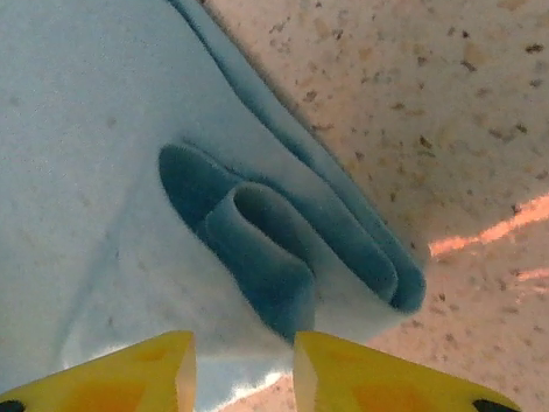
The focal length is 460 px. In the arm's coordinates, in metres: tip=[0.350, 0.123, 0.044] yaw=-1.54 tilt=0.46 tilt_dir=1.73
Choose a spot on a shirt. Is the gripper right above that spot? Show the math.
Shirt: pixel (247, 238)
Spot straight below the gripper: (277, 295)
Gap right in the image ≈ -0.010 m
Gap up in the image ≈ 0.010 m
Image right, in the arm's axes = (cos(yaw), sin(yaw)) = (cos(-1.54), sin(-1.54)) = (0.031, -1.000)
Image up, in the arm's axes = (-sin(yaw), cos(yaw)) = (1.000, 0.031)
Move = gap right × image right + gap up × image up = -0.010 × (0.031, -1.000) + 0.010 × (1.000, 0.031) = (0.010, 0.010) m
New position = tip + move = (0.350, 0.123) + (0.010, 0.010) = (0.360, 0.133) m
Distance to move = √(0.010² + 0.010²) = 0.014 m
Lined up (within 0.02 m)? 0.014 < 0.02, so yes
